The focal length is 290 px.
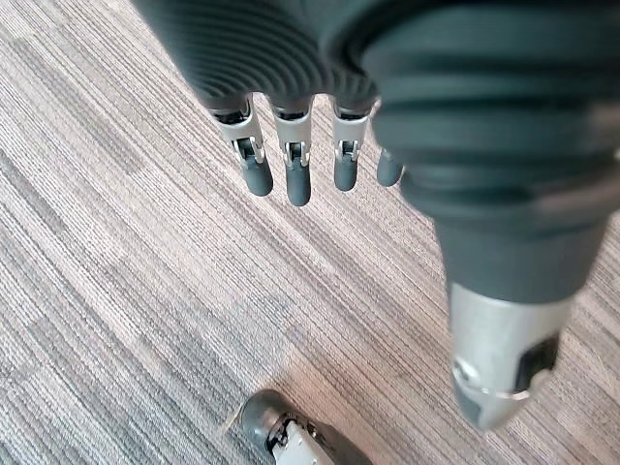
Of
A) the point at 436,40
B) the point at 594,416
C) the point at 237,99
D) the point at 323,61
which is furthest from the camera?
the point at 594,416

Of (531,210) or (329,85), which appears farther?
(329,85)

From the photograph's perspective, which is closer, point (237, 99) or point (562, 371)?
point (237, 99)

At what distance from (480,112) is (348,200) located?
1.420 feet

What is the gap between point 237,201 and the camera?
44.2 centimetres

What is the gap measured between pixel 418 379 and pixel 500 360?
0.379 m

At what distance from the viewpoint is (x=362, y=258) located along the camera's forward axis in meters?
0.441

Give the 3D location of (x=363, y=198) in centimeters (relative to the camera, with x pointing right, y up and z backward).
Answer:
(7.5, 7.1, -47.9)

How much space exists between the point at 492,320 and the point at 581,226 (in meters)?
0.024

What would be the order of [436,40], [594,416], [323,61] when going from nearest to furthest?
[436,40] → [323,61] → [594,416]

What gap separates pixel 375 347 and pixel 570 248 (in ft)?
1.241

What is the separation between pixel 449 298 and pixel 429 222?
447 millimetres

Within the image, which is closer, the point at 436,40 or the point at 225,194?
the point at 436,40

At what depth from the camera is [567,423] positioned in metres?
0.411

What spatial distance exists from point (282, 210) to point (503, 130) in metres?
0.416

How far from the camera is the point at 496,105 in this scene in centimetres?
4.2

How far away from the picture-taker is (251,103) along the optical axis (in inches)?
4.12

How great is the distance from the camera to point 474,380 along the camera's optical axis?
0.069 metres

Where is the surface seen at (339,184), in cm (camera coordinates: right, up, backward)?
(1.3, 3.5, -17.9)

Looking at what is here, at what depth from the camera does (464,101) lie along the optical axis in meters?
0.044

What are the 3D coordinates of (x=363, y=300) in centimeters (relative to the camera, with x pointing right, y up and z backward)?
(6.5, -8.6, -41.8)

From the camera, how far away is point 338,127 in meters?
0.136

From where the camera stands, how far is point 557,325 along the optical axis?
0.197ft
